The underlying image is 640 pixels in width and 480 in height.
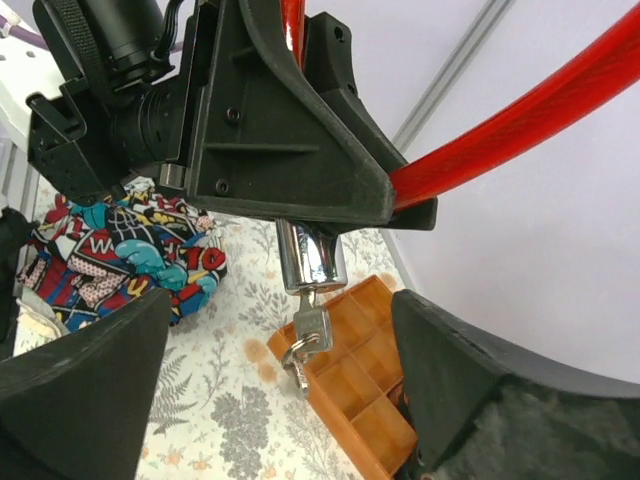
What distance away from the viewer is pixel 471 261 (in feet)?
2.73

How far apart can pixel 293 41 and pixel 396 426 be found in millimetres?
630

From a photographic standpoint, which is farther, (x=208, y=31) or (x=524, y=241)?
(x=524, y=241)

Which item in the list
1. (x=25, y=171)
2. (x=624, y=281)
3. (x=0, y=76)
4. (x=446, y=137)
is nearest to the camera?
(x=0, y=76)

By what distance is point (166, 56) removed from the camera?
0.24m

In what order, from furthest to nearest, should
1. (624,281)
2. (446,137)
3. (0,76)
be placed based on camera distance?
(446,137) → (624,281) → (0,76)

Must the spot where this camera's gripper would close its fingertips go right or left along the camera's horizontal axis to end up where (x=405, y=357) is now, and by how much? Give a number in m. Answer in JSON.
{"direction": "right", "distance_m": 0.040}

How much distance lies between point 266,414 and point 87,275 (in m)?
0.32

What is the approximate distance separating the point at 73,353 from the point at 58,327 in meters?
0.58

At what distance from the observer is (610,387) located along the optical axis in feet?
0.23

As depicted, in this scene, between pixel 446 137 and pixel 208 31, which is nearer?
pixel 208 31

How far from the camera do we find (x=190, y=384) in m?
0.60

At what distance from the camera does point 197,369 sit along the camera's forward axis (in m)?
0.62

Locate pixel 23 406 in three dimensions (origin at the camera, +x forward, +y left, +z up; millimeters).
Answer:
(63, 47, -26)

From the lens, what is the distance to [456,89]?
884 mm

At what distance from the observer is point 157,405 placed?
56.3 centimetres

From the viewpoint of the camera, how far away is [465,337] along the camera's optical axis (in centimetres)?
10.1

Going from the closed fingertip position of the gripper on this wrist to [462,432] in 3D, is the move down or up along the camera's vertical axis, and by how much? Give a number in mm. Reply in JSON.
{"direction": "down", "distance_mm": 21}

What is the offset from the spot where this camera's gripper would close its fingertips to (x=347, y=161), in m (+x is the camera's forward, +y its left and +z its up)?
(-0.006, -0.022, 0.046)

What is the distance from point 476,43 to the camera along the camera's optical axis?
0.84 m

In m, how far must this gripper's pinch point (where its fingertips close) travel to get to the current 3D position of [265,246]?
0.69

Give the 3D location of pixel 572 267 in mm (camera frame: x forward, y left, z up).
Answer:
(673, -374, -41)

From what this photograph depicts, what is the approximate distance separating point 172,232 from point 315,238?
53.5 cm

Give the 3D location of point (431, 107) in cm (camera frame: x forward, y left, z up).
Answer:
(93.2, -23.2, 27.8)

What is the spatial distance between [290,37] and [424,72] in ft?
2.54

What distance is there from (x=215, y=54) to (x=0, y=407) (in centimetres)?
14.7

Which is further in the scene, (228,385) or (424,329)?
(228,385)
